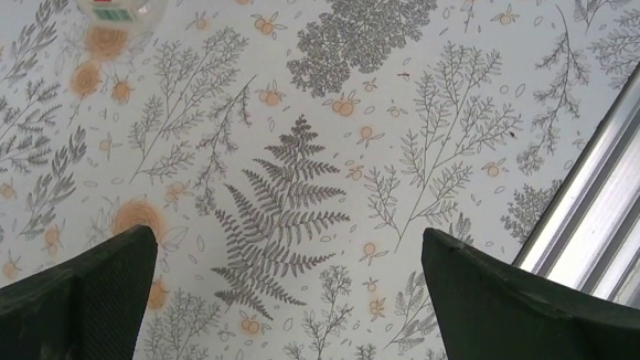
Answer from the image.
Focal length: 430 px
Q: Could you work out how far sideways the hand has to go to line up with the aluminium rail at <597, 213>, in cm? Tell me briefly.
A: For the aluminium rail at <597, 213>: 22.0 cm right.
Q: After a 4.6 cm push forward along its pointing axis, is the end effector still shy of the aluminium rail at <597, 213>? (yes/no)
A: Yes
